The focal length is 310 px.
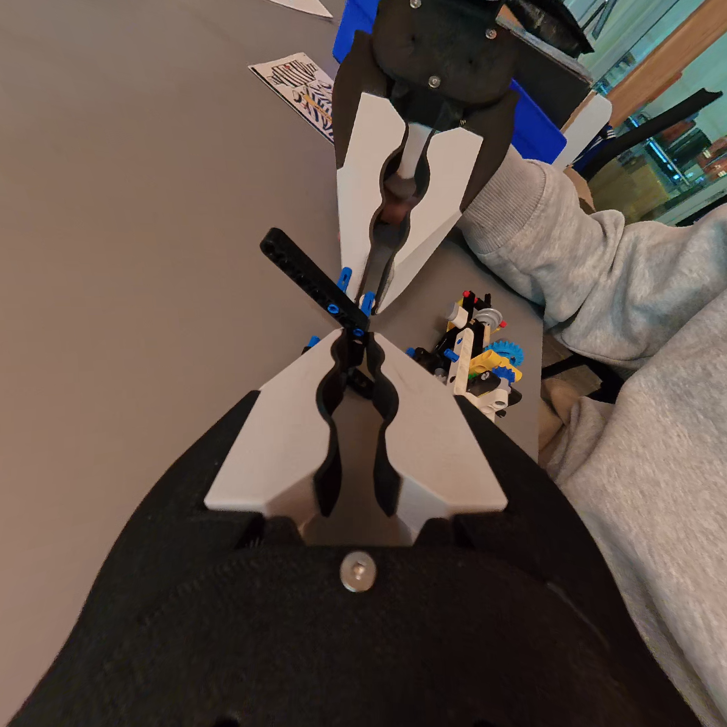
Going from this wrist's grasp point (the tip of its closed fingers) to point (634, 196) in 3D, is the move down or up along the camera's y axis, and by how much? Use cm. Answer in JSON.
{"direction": "up", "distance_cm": 194.0}

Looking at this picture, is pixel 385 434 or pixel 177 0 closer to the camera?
pixel 385 434

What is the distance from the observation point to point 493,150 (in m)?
0.152

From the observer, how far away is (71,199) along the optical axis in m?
0.142

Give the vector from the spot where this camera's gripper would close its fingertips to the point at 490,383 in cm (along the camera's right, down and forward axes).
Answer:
(6.8, 2.5, 1.1)

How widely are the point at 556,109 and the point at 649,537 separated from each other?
435mm

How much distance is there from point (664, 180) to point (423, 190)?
5.513 metres

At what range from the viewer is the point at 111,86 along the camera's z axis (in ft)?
0.589

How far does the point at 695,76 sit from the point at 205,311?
637.9cm

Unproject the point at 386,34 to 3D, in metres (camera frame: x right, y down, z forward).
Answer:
(0.011, -0.158, 0.147)

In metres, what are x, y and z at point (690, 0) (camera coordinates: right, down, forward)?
(3.370, -3.736, 3.140)

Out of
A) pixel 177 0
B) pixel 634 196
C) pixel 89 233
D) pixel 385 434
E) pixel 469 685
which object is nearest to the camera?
pixel 469 685

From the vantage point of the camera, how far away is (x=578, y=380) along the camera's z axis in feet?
1.769

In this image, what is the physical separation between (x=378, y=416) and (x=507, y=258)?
8.91 inches

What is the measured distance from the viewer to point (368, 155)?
145 millimetres

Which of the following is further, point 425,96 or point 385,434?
point 425,96

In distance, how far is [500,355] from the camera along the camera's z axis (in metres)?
0.173

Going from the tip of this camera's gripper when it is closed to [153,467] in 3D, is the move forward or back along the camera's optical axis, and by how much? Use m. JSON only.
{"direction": "back", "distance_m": 0.036}

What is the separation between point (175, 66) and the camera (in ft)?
0.702

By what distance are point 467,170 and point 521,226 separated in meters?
0.168

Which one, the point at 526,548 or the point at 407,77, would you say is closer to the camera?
the point at 526,548

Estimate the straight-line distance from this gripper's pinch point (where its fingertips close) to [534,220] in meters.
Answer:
0.233

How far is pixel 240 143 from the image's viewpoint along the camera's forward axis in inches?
8.53

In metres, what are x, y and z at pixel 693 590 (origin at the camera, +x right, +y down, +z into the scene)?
(0.161, 0.111, 0.149)

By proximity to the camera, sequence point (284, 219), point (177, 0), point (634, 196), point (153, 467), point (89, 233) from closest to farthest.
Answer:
point (153, 467) → point (89, 233) → point (284, 219) → point (177, 0) → point (634, 196)

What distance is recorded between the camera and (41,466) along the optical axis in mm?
102

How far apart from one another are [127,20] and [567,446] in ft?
1.469
